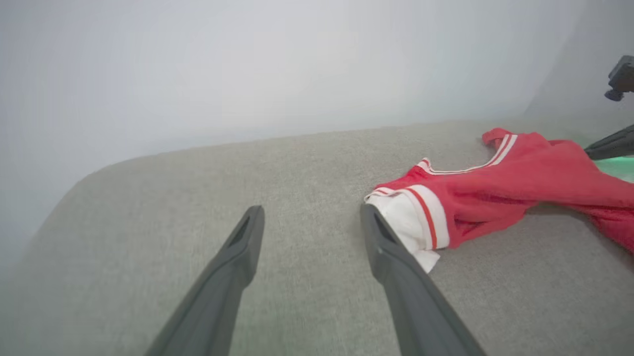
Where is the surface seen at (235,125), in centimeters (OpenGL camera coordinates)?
(-17.2, 13.4, -50.8)

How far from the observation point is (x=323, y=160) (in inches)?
12.63

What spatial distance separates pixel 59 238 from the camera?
0.249m

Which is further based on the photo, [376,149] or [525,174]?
[376,149]

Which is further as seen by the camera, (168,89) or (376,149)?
(168,89)

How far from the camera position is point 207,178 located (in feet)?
0.981

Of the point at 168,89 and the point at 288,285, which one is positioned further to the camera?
the point at 168,89

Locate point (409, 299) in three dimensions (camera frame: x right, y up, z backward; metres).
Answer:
(0.025, -0.030, -0.065)

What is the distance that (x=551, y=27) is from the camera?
1.671ft

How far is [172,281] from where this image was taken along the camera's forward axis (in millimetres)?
206

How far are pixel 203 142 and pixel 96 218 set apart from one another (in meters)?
0.285

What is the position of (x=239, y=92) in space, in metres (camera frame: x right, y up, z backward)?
(-0.149, 0.187, -0.464)

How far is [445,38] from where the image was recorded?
1.575ft

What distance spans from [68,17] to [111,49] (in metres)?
0.065

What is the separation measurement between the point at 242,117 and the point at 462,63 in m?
0.495

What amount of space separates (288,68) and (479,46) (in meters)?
0.416

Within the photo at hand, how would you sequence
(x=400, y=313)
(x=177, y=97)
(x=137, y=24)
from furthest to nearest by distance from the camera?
(x=177, y=97), (x=137, y=24), (x=400, y=313)

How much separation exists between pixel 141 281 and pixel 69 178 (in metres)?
0.502

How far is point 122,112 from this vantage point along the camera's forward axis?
0.443 metres

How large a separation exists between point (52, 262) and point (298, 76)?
1.452 ft

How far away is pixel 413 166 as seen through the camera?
290mm

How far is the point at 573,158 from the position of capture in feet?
0.810

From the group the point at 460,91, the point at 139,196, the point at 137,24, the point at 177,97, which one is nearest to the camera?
the point at 139,196
